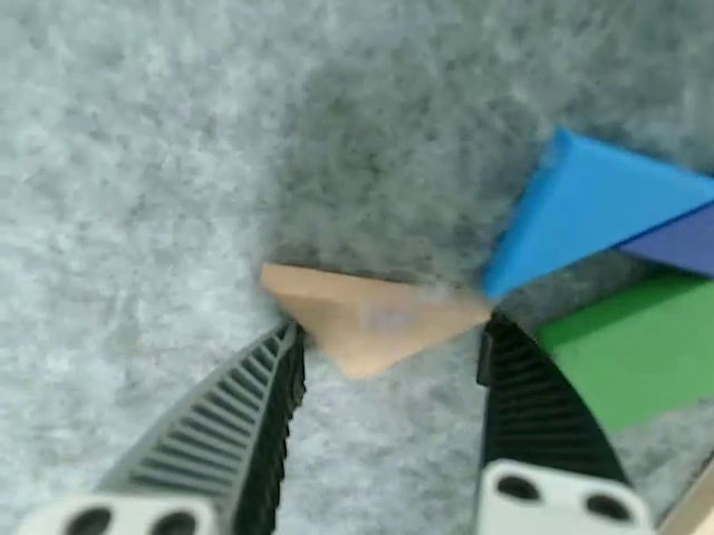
Determine whether the tan triangle seen at [375, 317] is located at a distance greater than 5 cm from the camera.
1. No
2. Yes
2.
Out of the surface at [60, 330] and the surface at [85, 469], which one is the farther away?
1. the surface at [85, 469]
2. the surface at [60, 330]
1.
Straight-line distance, the tan triangle seen at [375, 317] to the surface at [511, 370]?
1. 6.5 cm
2. 4.4 cm
3. 2.9 cm
3.
Check whether the distance from the camera to the surface at [661, 498] is below 20 cm.
1. Yes
2. No
1.
Estimate how far from the lens the surface at [99, 83] is.
1. 14.3 cm
2. 24.4 cm
3. 8.4 cm
3.
